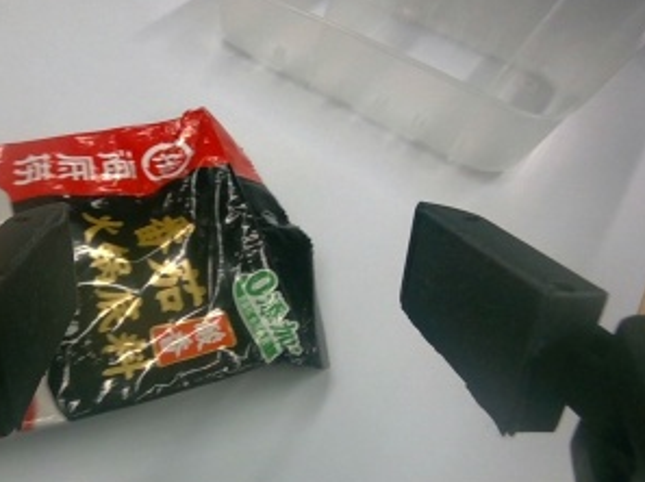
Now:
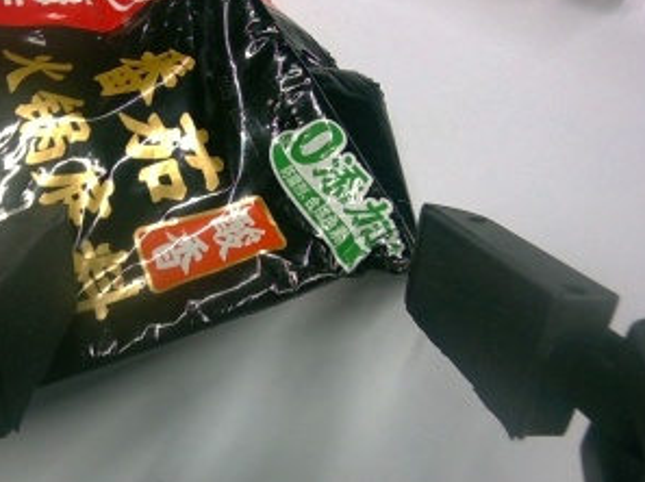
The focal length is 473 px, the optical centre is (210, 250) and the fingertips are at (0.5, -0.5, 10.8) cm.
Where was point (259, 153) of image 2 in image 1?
[227, 284]
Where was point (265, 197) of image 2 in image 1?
[228, 312]
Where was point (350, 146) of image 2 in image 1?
[279, 287]
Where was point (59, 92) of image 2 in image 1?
[114, 242]
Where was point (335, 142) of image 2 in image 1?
[271, 284]
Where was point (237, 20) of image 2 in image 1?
[223, 198]
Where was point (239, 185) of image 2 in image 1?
[214, 304]
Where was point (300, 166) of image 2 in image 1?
[249, 296]
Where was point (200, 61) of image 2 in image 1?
[198, 226]
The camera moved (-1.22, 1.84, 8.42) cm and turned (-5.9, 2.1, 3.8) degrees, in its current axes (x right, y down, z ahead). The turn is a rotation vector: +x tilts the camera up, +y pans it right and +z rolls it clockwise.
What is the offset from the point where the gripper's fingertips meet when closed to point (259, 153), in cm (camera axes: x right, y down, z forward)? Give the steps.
In image 1: (227, 284)
Lens distortion: small
Without the rotation = (227, 284) rotated by (5.9, -2.1, -3.8) degrees = (210, 235)
Shift in y = 235 − 153 = 82 px
Pixels from centre = 235 − 250 = -15 px
Depth = (focal length × move down − pixels from centre × move ahead) ÷ shift = (473 × 1.84 − (-15) × 8.42) ÷ 82 = (870.32 − (-126.3)) ÷ 82 = 996.62 ÷ 82 = 12.2 cm
Right of the camera = (x − centre x) × depth ÷ focal length = (259 − 210) × 12.2 ÷ 473 = 1.3 cm
Down from the camera = (y − centre y) × depth ÷ focal length = (153 − 250) × 12.2 ÷ 473 = -2.5 cm
From the fingertips = (right, down, depth) − fingertips = (1.3, -2.5, 12.2) − (0.5, -0.5, 10.8) = (0.8, -2.0, 1.4) cm
Between the fingers? no
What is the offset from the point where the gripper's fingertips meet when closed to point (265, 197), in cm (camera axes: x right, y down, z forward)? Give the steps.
In image 1: (228, 312)
Lens distortion: small
Without the rotation = (228, 312) rotated by (5.9, -2.1, -3.8) degrees = (213, 262)
Shift in y = 262 − 197 = 65 px
Pixels from centre = 262 − 250 = 12 px
Depth = (focal length × move down − pixels from centre × move ahead) ÷ shift = (473 × 1.84 − 12 × 8.42) ÷ 65 = (870.32 − 101.04) ÷ 65 = 769.28 ÷ 65 = 11.8 cm
Right of the camera = (x − centre x) × depth ÷ focal length = (265 − 210) × 11.8 ÷ 473 = 1.4 cm
Down from the camera = (y − centre y) × depth ÷ focal length = (197 − 250) × 11.8 ÷ 473 = -1.3 cm
From the fingertips = (right, down, depth) − fingertips = (1.4, -1.3, 11.8) − (0.5, -0.5, 10.8) = (0.9, -0.8, 1.0) cm
Between the fingers? maybe
